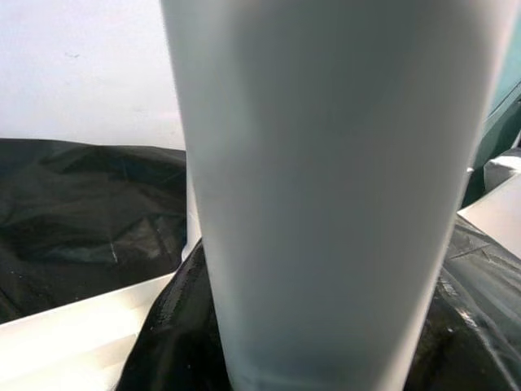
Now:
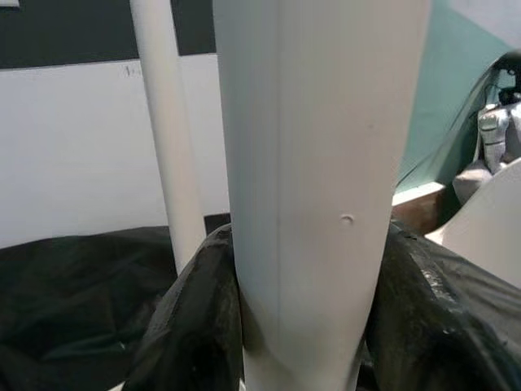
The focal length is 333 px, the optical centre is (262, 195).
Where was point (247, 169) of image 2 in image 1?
moved
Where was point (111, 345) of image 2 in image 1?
[103, 254]
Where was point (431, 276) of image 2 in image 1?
on the gripper
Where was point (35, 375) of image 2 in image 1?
[21, 271]
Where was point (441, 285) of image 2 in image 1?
on the gripper
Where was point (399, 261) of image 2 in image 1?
on the gripper
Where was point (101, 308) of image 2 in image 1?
[99, 218]
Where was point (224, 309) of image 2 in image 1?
on the gripper
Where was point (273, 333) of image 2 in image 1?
moved
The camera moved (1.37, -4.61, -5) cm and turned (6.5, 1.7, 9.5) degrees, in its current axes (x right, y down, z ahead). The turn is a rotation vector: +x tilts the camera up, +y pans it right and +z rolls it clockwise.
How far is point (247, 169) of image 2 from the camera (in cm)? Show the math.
Match in image 1: it moved, so can't triangulate
Depth by eye ≈ 6.1 cm
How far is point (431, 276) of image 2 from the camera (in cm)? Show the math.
Match in image 1: it moves with the camera, so can't triangulate
Depth by eye ≈ 6.3 cm
